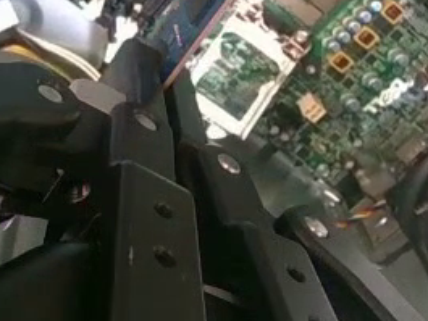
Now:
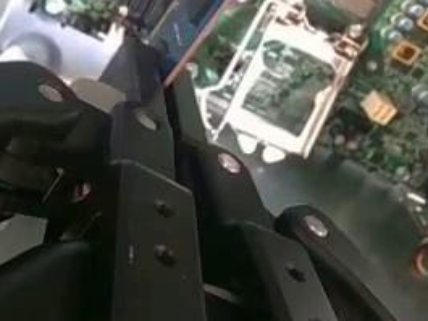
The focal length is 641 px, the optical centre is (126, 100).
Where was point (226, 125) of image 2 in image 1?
hidden
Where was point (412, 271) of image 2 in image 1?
hidden
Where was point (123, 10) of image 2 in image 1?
out of view
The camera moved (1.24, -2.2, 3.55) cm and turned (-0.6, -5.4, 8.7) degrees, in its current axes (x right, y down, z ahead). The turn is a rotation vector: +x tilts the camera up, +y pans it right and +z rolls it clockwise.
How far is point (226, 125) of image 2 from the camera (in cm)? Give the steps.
Same point in image 1: hidden, so can't triangulate
Estimated depth ≈ 29.9 cm
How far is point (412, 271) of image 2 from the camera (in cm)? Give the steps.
Same point in image 1: hidden, so can't triangulate
Estimated depth ≈ 28.9 cm
